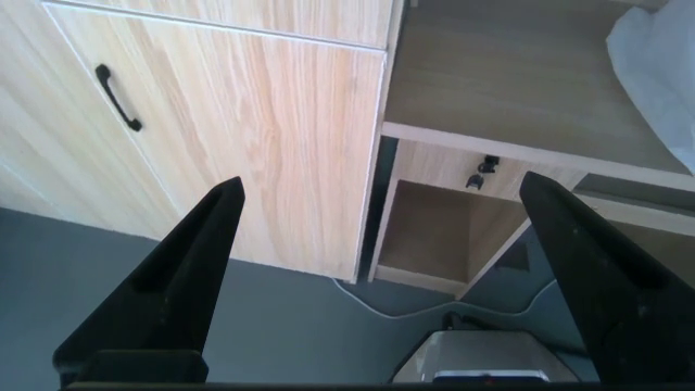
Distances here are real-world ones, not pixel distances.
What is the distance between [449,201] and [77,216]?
46.12 inches

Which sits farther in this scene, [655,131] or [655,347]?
[655,131]

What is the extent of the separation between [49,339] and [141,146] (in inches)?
30.13

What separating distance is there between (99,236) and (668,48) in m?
1.538

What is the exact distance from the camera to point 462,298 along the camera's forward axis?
43.63 inches

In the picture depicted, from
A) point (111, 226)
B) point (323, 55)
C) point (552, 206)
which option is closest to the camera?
point (552, 206)

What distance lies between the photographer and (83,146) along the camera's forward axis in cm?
75.9

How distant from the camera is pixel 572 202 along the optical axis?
0.107m

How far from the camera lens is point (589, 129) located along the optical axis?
538mm

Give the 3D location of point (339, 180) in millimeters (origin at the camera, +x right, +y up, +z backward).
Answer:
(-10, 43, -665)

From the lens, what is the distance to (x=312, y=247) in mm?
917

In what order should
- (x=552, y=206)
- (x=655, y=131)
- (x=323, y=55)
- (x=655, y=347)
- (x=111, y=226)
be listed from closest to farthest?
1. (x=655, y=347)
2. (x=552, y=206)
3. (x=323, y=55)
4. (x=655, y=131)
5. (x=111, y=226)

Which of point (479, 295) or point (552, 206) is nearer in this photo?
point (552, 206)

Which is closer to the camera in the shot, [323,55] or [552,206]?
[552,206]

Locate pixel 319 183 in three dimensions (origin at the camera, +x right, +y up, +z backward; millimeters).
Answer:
(-48, 40, -683)

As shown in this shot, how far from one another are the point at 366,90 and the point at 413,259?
66.9cm

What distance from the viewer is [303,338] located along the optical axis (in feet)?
3.456

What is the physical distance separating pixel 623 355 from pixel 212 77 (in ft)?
1.832

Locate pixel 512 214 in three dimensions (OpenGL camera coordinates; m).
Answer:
(0.370, -0.023, -0.783)

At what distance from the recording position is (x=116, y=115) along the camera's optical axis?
643 millimetres

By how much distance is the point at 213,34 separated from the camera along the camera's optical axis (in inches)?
18.24

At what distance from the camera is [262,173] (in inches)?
27.39

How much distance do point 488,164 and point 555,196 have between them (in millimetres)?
466
